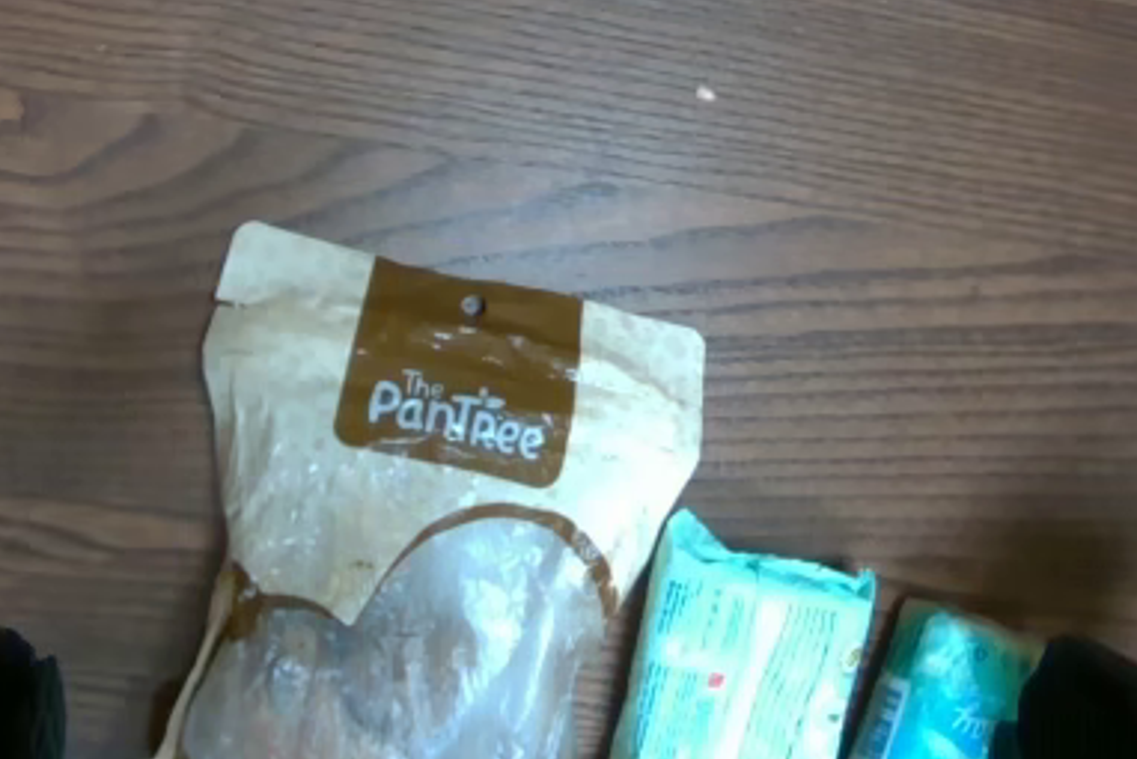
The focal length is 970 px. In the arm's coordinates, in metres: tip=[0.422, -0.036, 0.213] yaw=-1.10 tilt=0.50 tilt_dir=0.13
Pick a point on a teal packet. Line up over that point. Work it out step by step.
Teal packet: at (727, 736)
Going straight down, the gripper lands at: (390, 471)
Gap right in the image ≈ 0.109 m
Gap up in the image ≈ -0.087 m
Image right, in the arm's axes = (cos(yaw), sin(yaw)) = (cos(-1.10), sin(-1.10)) = (0.454, -0.891)
Image up, in the arm's axes = (-sin(yaw), cos(yaw)) = (0.891, 0.454)
Move = gap right * image right + gap up * image up = 0.109 * (0.454, -0.891) + (-0.087) * (0.891, 0.454) = (-0.028, -0.137) m
New position = tip + move = (0.422, -0.036) + (-0.028, -0.137) = (0.394, -0.173) m
Distance to move = sqrt((-0.028)^2 + (-0.137)^2) = 0.140 m
Lined up before the move (within 0.02 m)? 0.140 >= 0.02, so no
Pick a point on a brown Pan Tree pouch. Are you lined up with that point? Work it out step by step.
Brown Pan Tree pouch: at (462, 418)
Going straight down, the gripper lands at: (390, 471)
Gap right in the image ≈ 0.021 m
Gap up in the image ≈ 0.015 m
Image right, in the arm's axes = (cos(yaw), sin(yaw)) = (cos(-1.10), sin(-1.10)) = (0.454, -0.891)
Image up, in the arm's axes = (-sin(yaw), cos(yaw)) = (0.891, 0.454)
Move = gap right * image right + gap up * image up = 0.021 * (0.454, -0.891) + 0.015 * (0.891, 0.454) = (0.023, -0.012) m
New position = tip + move = (0.422, -0.036) + (0.023, -0.012) = (0.445, -0.048) m
Distance to move = sqrt(0.023^2 + (-0.012)^2) = 0.026 m
Lined up (within 0.02 m)? 0.026 >= 0.02, so no
